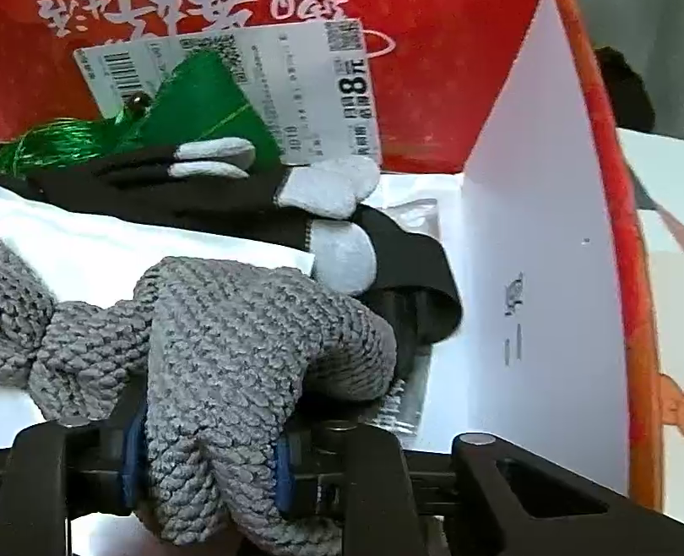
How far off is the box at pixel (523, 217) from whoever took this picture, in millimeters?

Around 194 mm.

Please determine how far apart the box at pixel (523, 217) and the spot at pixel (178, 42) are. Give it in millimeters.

Around 153 mm.

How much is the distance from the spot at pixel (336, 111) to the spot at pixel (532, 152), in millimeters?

Around 96 mm, point to point.

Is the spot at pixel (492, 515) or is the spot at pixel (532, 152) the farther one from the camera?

The spot at pixel (532, 152) is more distant.

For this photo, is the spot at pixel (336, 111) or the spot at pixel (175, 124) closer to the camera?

The spot at pixel (175, 124), it seems.

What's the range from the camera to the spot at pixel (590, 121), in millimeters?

About 159 mm from the camera.

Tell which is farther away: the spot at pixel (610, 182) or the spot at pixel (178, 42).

The farther one is the spot at pixel (178, 42).

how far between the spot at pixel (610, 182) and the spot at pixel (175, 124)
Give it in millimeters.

I'd say 152 mm.

